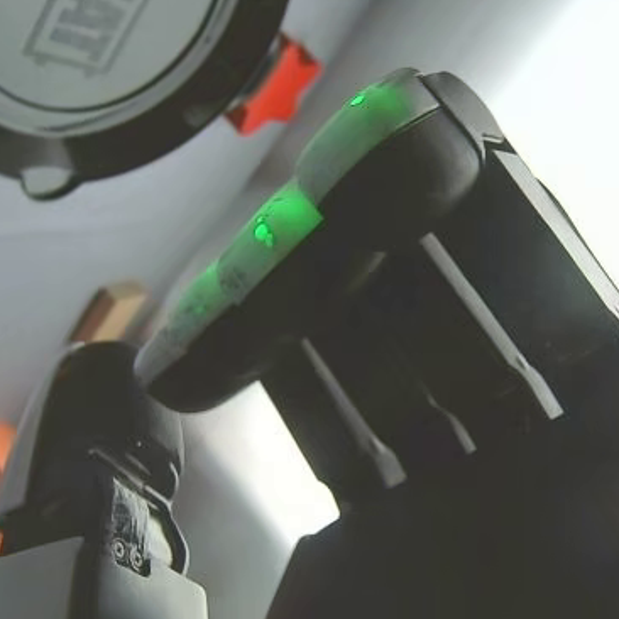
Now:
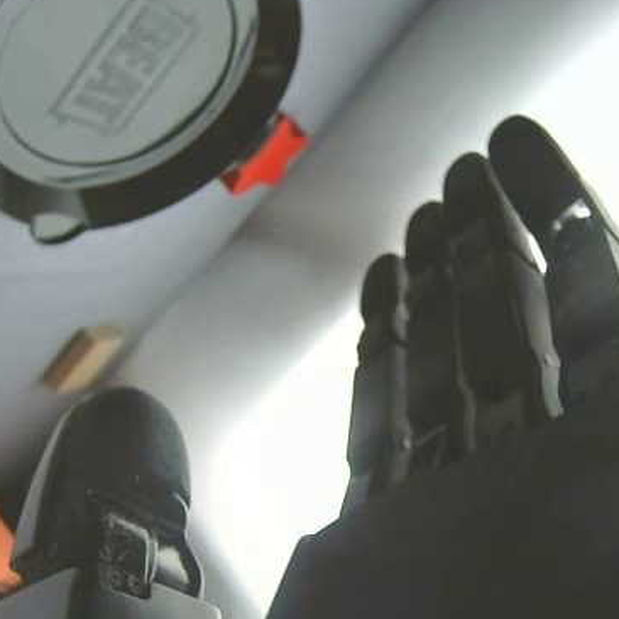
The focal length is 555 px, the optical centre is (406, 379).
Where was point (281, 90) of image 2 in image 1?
[281, 11]
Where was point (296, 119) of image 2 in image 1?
[305, 43]
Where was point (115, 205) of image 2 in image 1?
[110, 154]
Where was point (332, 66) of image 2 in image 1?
out of view
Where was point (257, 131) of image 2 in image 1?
[259, 59]
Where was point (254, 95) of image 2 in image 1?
[250, 18]
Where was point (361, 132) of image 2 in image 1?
[378, 56]
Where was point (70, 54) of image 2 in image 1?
out of view
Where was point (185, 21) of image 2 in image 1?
out of view
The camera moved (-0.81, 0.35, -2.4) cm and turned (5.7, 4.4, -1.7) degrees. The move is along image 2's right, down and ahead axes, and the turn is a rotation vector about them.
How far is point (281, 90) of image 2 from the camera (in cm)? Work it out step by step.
Match in image 1: (281, 11)
Lens distortion: small
Corrected for the turn = (281, 11) rotated by (-5.7, -4.4, 1.7) degrees = (254, 76)
Parallax in x = 254 − 281 = -27 px
Pixels from centre = 254 − 406 = -152 px
Depth = (focal length × move right − pixels from centre × move ahead) ÷ parallax = (555 × (-0.81) − (-152) × (-2.4)) ÷ (-27) = (-449.55 − 364.8) ÷ (-27) = -814.35 ÷ (-27) = 30.2 cm
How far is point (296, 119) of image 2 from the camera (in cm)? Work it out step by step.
Match in image 1: (305, 43)
Lens distortion: small
Corrected for the turn = (305, 43) rotated by (-5.7, -4.4, 1.7) degrees = (276, 107)
Parallax in x = 276 − 296 = -20 px
Pixels from centre = 276 − 406 = -130 px
Depth = (focal length × move right − pixels from centre × move ahead) ÷ parallax = (555 × (-0.81) − (-130) × (-2.4)) ÷ (-20) = (-449.55 − 312) ÷ (-20) = -761.55 ÷ (-20) = 38.1 cm
